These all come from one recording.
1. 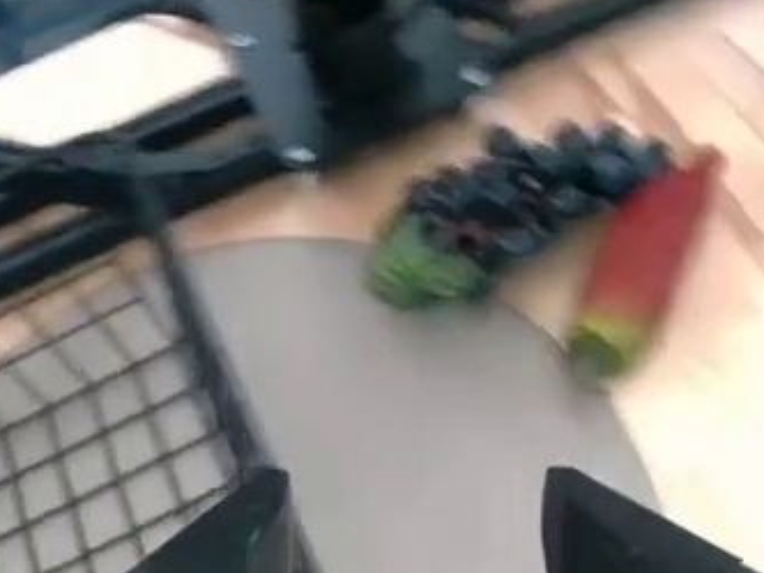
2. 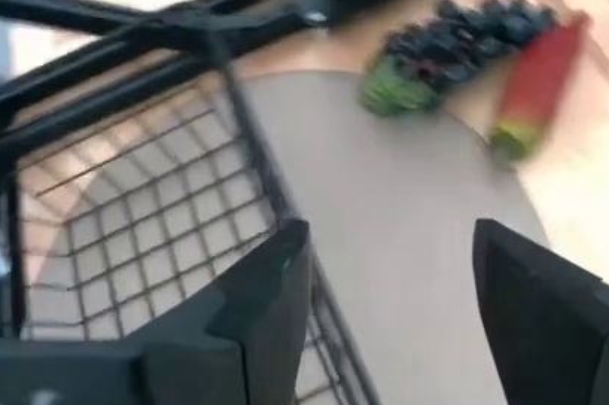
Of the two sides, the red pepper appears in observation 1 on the right.
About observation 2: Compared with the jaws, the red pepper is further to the right in the image.
